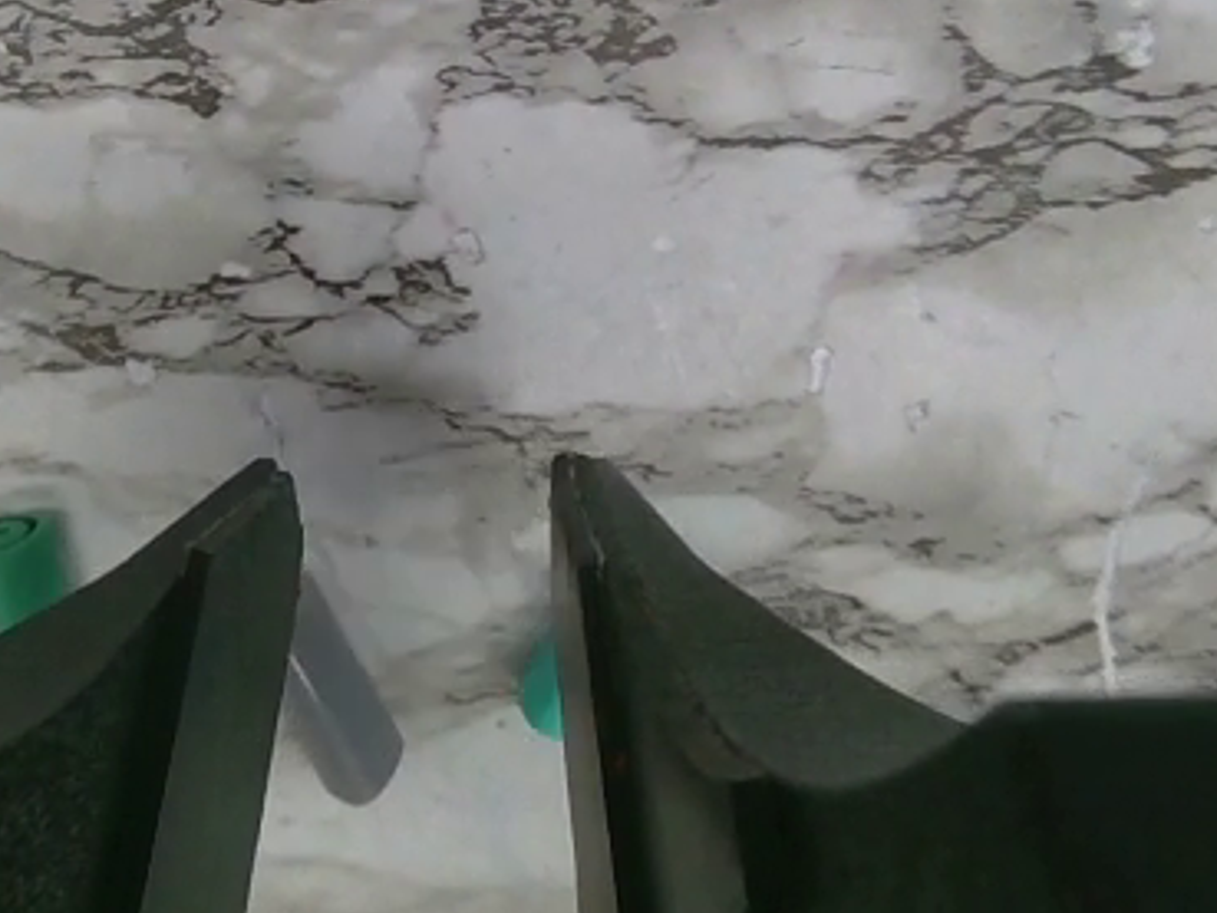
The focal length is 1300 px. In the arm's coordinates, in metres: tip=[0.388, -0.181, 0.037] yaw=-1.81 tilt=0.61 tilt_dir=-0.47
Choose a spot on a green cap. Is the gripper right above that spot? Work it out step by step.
Green cap: at (14, 555)
Going straight down, the gripper lands at: (401, 421)
Gap right in the image ≈ -0.048 m
Gap up in the image ≈ -0.012 m
Image right, in the arm's axes = (cos(yaw), sin(yaw)) = (cos(-1.81), sin(-1.81)) = (-0.237, -0.972)
Image up, in the arm's axes = (-sin(yaw), cos(yaw)) = (0.972, -0.237)
Move = gap right × image right + gap up × image up = -0.048 × (-0.237, -0.972) + (-0.012) × (0.972, -0.237) = (0.000, 0.050) m
Goal = tip + move = (0.388, -0.181) + (0.000, 0.050) = (0.388, -0.131) m
Length of the move = √(0.000² + 0.050²) = 0.050 m
Lined up (within 0.02 m)? 0.050 ≥ 0.02, so no
